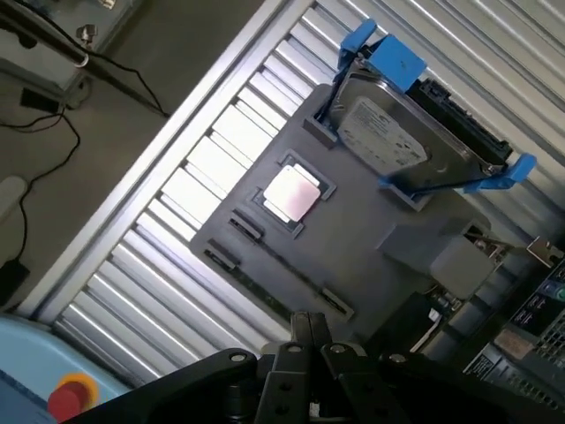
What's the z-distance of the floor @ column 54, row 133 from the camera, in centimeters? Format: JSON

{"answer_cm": 125.5}

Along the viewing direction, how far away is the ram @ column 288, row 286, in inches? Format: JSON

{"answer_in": 13.2}

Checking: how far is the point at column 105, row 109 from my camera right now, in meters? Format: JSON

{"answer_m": 1.242}

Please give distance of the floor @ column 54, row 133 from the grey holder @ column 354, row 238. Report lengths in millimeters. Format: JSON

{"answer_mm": 1328}

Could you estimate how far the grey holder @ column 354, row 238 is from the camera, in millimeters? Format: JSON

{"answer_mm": 333}

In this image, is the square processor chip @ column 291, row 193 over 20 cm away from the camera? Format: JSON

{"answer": true}

